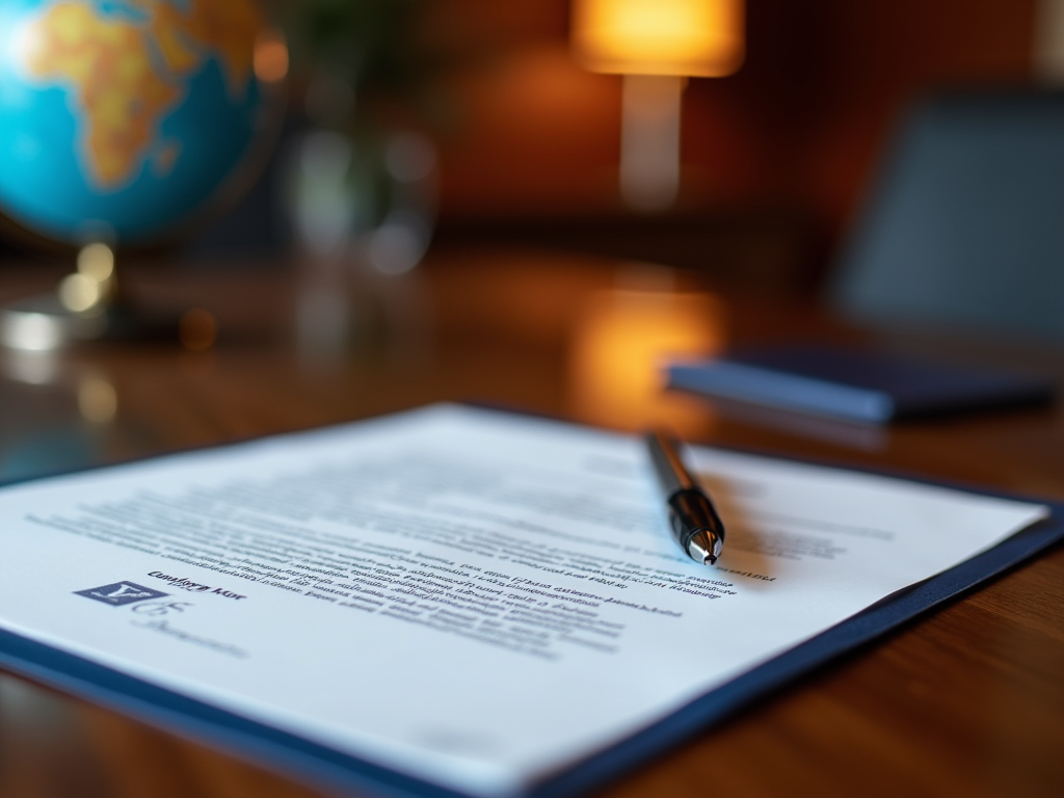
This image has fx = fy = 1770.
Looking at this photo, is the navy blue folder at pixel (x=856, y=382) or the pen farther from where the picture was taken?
The navy blue folder.

